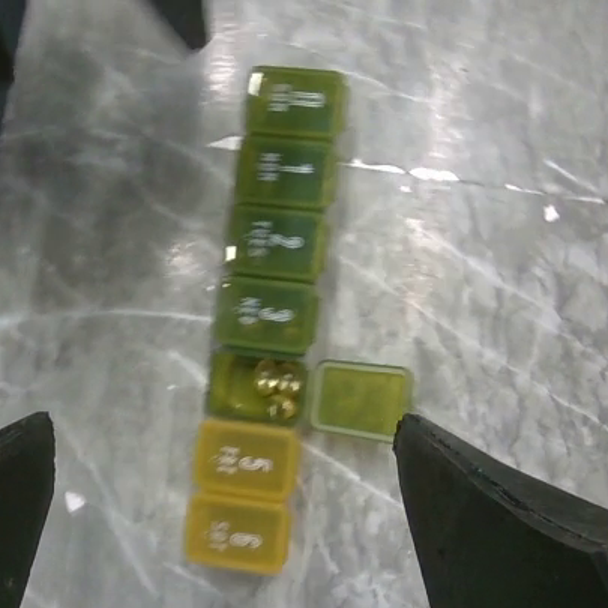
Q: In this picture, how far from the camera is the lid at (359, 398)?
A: 8.9 in
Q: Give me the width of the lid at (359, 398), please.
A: 1.1 in
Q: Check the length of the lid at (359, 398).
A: 1.5 in
